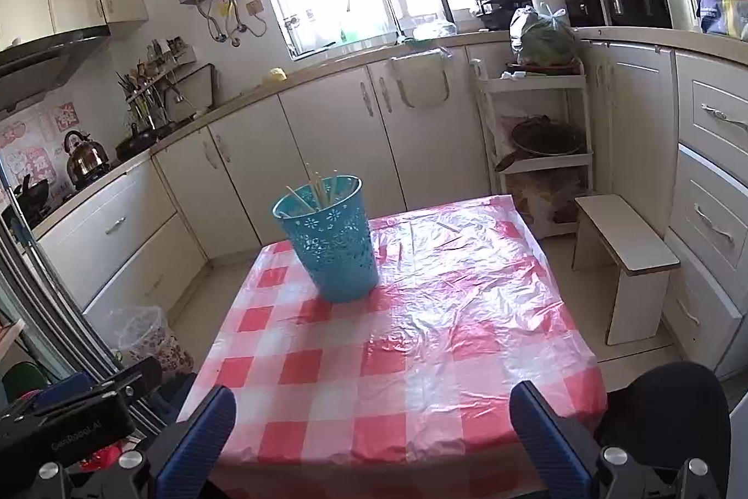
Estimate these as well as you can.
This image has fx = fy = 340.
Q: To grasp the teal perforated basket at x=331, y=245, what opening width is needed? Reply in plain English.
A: The teal perforated basket at x=331, y=245 is approximately 11.2 centimetres in width.
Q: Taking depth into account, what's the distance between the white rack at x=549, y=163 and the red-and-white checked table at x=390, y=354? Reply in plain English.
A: The vector from the white rack at x=549, y=163 to the red-and-white checked table at x=390, y=354 has a length of 94.9 centimetres.
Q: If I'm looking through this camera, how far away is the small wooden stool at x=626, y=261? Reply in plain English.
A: The estimated depth of the small wooden stool at x=626, y=261 from the camera is 62.8 centimetres.
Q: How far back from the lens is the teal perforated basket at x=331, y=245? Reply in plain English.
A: Measured from the camera, the teal perforated basket at x=331, y=245 is 44.7 centimetres away.
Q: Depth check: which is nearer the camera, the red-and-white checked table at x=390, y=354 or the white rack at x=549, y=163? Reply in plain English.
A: Comparing the red-and-white checked table at x=390, y=354 and the white rack at x=549, y=163, the smaller distance from the camera belongs to the red-and-white checked table.
